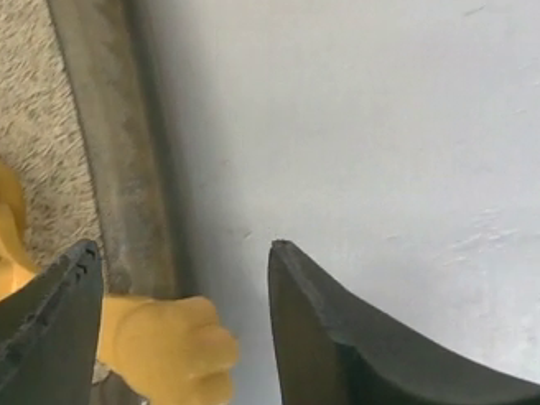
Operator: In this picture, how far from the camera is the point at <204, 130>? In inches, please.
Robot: around 13.3 inches
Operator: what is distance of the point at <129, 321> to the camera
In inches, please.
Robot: around 8.4 inches
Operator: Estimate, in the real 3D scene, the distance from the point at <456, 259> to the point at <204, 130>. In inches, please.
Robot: around 5.5 inches
